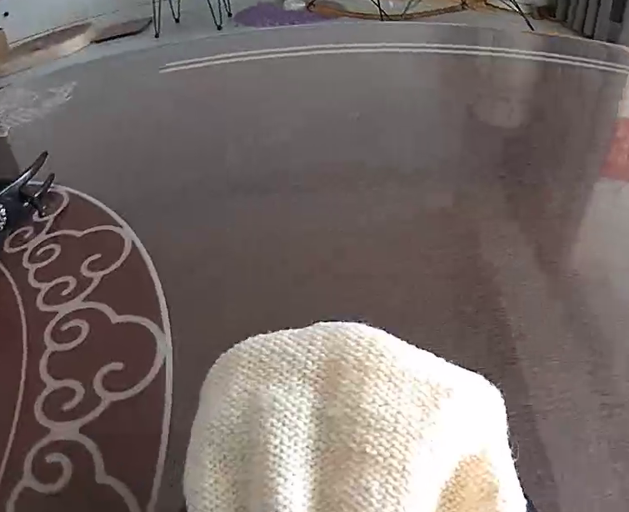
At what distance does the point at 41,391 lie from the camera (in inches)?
5.84

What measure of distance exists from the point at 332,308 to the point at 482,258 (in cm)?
5.9

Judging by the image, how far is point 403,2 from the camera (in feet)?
4.774

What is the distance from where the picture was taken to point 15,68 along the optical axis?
2.122 metres

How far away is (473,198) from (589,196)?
0.058 meters

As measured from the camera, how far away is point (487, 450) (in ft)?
0.257

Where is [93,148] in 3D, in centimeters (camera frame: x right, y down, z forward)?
(-12.3, -6.4, 26.5)

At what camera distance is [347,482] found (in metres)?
0.072

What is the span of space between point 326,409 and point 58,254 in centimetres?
16.5

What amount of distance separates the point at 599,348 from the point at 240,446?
12.6cm

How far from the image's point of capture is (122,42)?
2.093 metres

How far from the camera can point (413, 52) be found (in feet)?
1.108

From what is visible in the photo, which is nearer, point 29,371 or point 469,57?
point 29,371

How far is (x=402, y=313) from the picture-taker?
0.162 meters

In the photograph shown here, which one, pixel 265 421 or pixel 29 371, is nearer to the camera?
pixel 265 421

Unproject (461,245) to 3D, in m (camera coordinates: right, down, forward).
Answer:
(0.054, -0.005, 0.185)

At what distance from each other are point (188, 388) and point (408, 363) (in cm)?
8.4

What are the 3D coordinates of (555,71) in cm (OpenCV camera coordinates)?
(16.7, -14.1, 32.5)

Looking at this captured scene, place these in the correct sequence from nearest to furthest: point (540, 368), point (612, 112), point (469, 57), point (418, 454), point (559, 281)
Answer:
point (418, 454) → point (540, 368) → point (559, 281) → point (612, 112) → point (469, 57)

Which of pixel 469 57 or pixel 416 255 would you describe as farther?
pixel 469 57

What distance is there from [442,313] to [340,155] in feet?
0.336

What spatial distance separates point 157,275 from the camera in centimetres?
18.3

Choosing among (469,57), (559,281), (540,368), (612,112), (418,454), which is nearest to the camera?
(418,454)
